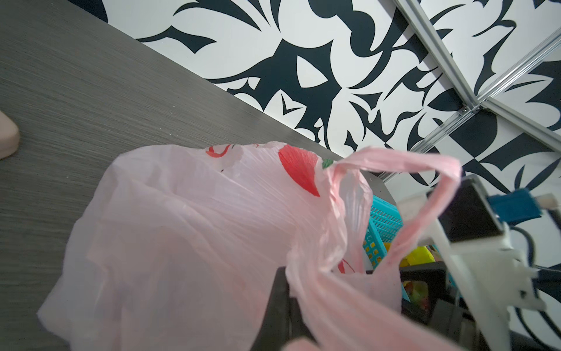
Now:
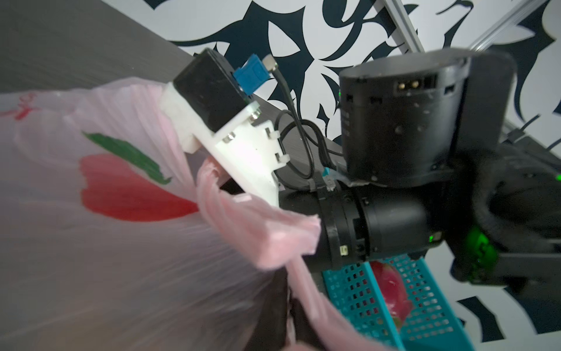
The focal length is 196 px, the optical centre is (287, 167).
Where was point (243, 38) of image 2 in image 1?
[272, 73]
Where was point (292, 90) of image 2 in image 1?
[319, 118]
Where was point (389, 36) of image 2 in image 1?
[421, 61]
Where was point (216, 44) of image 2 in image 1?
[247, 80]
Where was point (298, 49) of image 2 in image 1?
[326, 79]
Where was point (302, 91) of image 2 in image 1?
[329, 118]
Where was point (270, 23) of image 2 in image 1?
[299, 57]
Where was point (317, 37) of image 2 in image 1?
[345, 67]
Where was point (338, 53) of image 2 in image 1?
[366, 81]
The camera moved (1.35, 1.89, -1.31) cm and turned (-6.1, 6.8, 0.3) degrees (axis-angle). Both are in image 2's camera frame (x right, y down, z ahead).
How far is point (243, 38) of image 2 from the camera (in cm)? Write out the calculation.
Match in image 1: (272, 73)
Lens distortion: small, but non-square pixels can throw off triangulation
Estimated depth ≈ 52.2 cm
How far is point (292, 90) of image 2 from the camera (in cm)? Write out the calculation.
Match in image 1: (319, 118)
Lens distortion: small
Corrected for the turn = (319, 118) rotated by (6.1, -6.8, -0.3) degrees = (296, 96)
Parallax in y = 96 - 90 = 6 px, too small to triangulate
Estimated depth ≈ 67.1 cm
